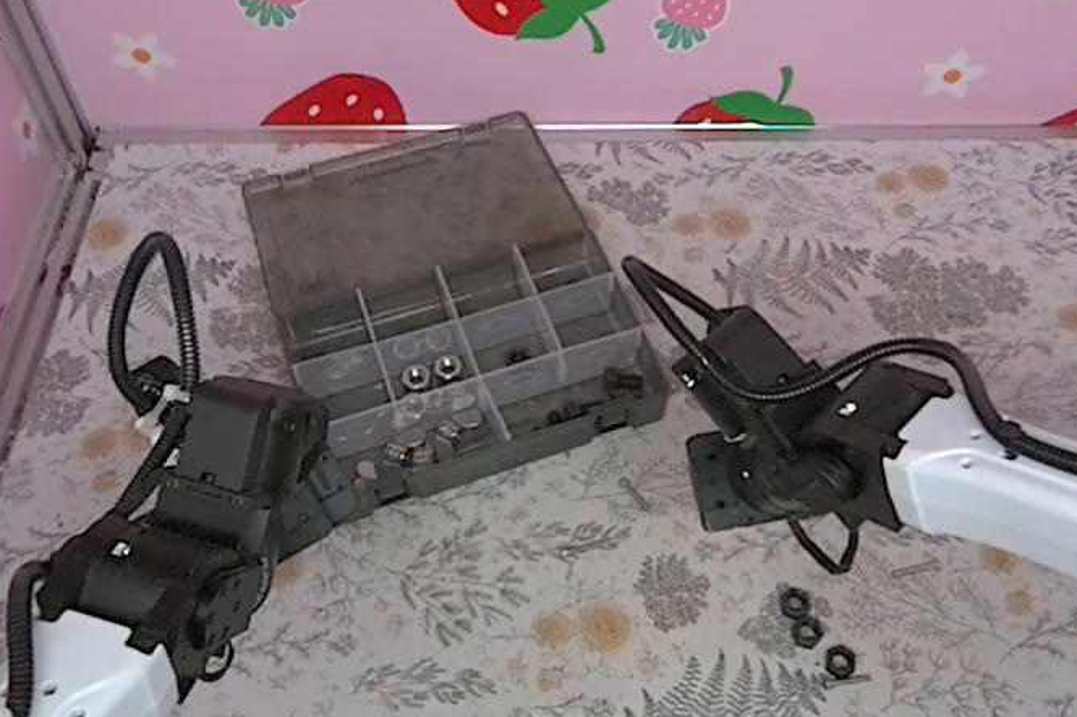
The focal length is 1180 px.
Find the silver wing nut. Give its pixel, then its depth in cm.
(412, 453), 98.2 cm
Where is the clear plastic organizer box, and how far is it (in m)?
(457, 311), 1.022 m
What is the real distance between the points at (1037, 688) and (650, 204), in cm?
54.8
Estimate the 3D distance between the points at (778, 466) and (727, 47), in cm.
59.7
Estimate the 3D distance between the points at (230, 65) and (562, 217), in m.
0.376
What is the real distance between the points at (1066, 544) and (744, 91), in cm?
75.8
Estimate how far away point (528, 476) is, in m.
0.989
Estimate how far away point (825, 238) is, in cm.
115.4
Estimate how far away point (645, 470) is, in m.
0.992
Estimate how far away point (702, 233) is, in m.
1.156
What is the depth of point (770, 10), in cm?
115.5
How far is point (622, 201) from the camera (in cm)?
118.0
